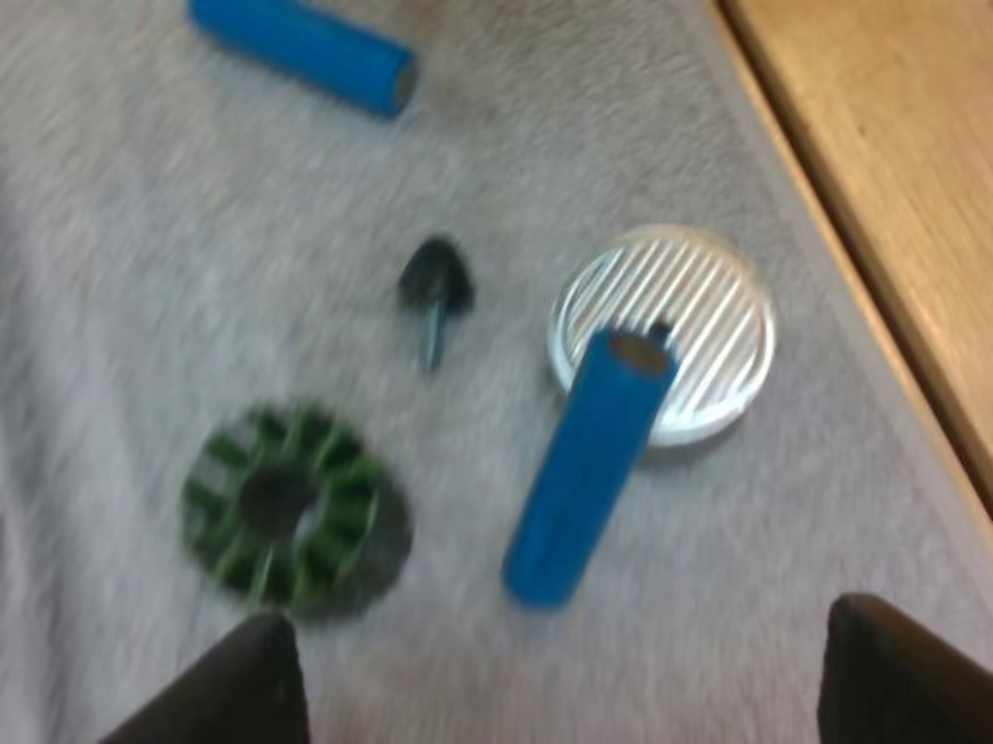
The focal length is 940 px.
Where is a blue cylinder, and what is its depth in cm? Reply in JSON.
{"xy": [626, 375], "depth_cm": 17.1}
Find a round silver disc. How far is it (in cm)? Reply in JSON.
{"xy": [680, 278], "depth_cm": 20.2}
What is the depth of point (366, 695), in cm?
20.6
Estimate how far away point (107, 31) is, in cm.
26.7
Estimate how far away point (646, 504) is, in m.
0.216
